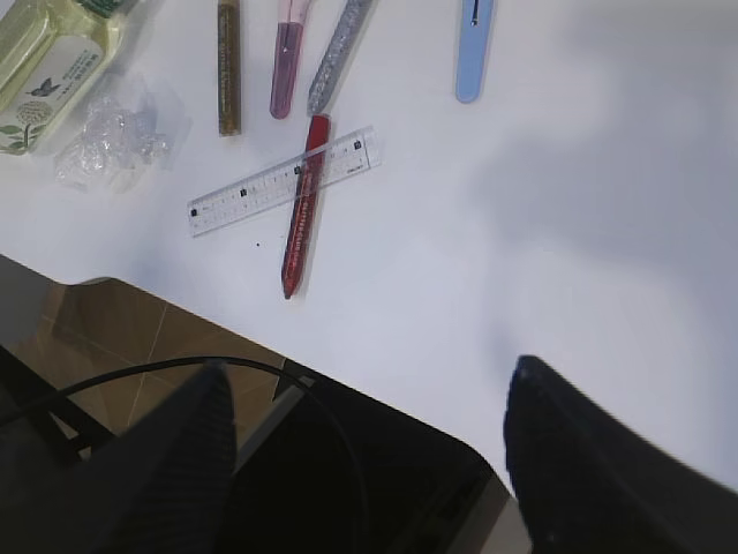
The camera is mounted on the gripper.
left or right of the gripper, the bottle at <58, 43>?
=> Left.
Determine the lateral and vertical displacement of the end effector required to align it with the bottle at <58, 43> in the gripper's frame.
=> Left: 23.1cm and up: 4.0cm.
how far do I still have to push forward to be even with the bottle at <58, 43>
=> Roughly 37.7cm.
